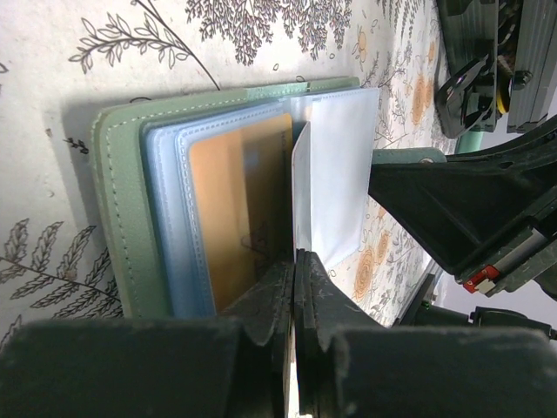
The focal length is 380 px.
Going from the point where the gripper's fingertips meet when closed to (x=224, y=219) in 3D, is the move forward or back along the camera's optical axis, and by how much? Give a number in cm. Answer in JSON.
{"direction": "back", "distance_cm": 2.6}

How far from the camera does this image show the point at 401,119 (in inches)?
11.91

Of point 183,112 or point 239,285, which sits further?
point 239,285

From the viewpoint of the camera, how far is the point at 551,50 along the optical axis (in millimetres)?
344

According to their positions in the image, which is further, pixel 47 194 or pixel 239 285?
pixel 239 285

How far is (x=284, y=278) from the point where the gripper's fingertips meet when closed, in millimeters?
41

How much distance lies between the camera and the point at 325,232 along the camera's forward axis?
191 millimetres

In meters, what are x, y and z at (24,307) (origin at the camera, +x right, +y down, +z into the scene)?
(-0.055, 0.021, 0.084)

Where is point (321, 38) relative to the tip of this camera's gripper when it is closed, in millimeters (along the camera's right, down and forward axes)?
(13, -99, 23)

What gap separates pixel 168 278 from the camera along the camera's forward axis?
0.349ft

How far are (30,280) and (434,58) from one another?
0.389m

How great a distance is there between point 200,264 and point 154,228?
0.79 inches

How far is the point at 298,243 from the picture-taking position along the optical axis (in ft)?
0.496

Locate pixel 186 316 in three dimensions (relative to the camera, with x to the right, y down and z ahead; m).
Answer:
(-0.027, 0.032, 0.114)

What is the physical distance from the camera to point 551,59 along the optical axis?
0.357 metres

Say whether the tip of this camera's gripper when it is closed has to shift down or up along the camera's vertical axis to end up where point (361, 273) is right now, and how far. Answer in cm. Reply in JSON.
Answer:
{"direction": "down", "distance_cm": 2.8}

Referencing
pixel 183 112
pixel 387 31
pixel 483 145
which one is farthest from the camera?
pixel 483 145

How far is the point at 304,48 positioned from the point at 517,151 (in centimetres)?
12.9

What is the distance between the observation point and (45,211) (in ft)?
0.276

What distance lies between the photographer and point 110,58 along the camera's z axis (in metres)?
0.091

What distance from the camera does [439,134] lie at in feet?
1.470

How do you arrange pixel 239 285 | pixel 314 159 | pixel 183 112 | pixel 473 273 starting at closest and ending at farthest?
pixel 183 112
pixel 239 285
pixel 314 159
pixel 473 273

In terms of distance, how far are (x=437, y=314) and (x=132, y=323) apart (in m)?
0.484

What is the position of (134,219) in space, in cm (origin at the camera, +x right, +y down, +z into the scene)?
(-3.6, 0.3, 9.7)

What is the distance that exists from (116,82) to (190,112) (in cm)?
2.1

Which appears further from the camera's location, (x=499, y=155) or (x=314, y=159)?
(x=499, y=155)
